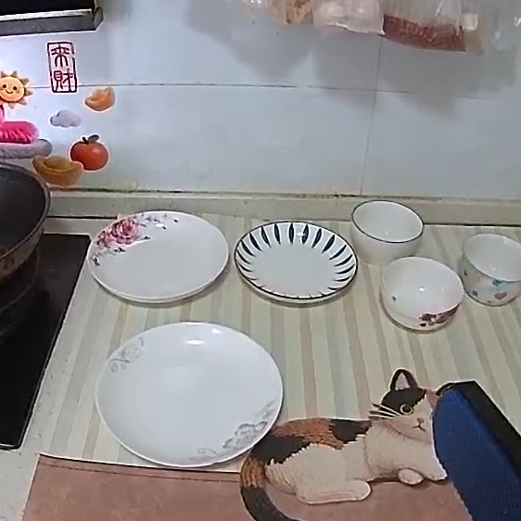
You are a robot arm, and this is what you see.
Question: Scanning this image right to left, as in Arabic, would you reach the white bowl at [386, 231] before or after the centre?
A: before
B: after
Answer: A

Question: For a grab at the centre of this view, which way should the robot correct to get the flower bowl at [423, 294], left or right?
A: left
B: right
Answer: B

